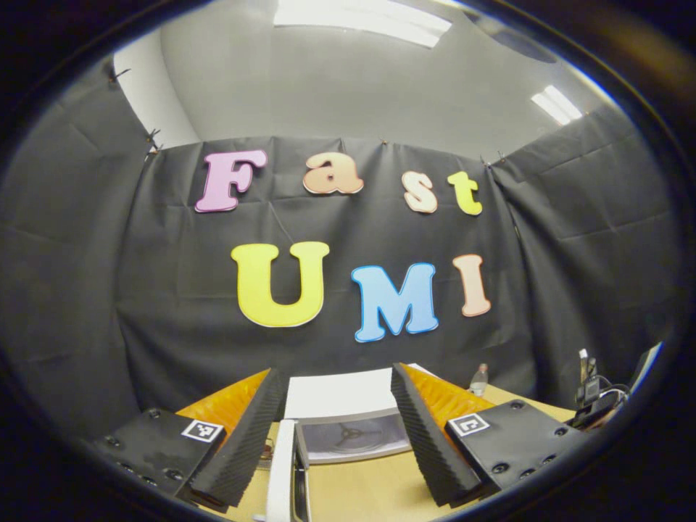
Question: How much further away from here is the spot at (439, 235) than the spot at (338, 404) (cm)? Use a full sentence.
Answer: Along the optical axis, the spot at (439, 235) is offset behind the spot at (338, 404) by 53.5 centimeters.

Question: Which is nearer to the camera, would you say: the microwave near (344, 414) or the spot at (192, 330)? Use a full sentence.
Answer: From the camera's viewpoint, the closer of the microwave near (344, 414) and the spot at (192, 330) is the microwave near (344, 414).

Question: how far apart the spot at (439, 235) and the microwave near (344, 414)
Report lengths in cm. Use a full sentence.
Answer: The straight-line distance between the spot at (439, 235) and the microwave near (344, 414) is 87.5 centimeters.

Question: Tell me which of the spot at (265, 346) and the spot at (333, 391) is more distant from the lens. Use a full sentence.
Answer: Checking the spot at (265, 346) against the spot at (333, 391), the farther from the camera turns out to be the spot at (265, 346).

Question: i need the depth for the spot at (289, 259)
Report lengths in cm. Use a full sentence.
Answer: The spot at (289, 259) sits 81.1 centimeters from the camera.

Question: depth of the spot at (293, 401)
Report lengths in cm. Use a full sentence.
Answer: The distance between the lens and the spot at (293, 401) is 46.3 centimeters.

